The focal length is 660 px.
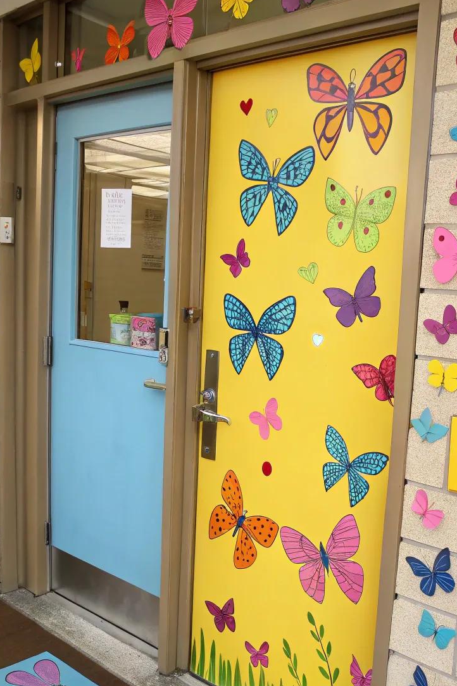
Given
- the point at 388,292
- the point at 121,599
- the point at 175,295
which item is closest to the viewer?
the point at 388,292

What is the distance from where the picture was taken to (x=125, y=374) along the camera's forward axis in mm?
2473

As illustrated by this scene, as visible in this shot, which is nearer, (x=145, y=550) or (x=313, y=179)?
(x=313, y=179)

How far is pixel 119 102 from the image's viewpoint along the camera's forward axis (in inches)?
96.2

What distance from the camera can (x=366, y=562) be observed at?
185cm

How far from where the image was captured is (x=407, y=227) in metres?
1.60

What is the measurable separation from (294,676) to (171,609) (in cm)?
49

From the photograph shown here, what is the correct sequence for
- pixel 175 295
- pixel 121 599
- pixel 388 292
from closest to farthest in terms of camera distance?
pixel 388 292, pixel 175 295, pixel 121 599

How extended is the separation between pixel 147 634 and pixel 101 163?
1.79 metres

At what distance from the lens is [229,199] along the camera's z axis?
2129 millimetres

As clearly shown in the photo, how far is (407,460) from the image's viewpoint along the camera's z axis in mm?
1625

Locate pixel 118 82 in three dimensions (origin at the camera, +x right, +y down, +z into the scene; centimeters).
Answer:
(-39, -91, 236)

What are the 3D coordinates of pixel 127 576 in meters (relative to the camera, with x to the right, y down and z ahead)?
(-0.39, 0.89, 2.51)

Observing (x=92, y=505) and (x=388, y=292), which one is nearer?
(x=388, y=292)

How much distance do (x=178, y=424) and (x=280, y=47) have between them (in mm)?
1200

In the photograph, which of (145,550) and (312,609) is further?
(145,550)

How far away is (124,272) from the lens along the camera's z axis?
2478 mm

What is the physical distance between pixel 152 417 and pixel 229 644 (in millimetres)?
816

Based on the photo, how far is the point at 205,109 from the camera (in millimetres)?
2165

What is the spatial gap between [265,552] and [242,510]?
0.15 meters

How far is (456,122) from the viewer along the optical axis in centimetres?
152

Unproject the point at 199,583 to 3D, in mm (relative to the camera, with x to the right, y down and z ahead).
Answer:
(-103, 836, 2289)

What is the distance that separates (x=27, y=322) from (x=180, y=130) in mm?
1171
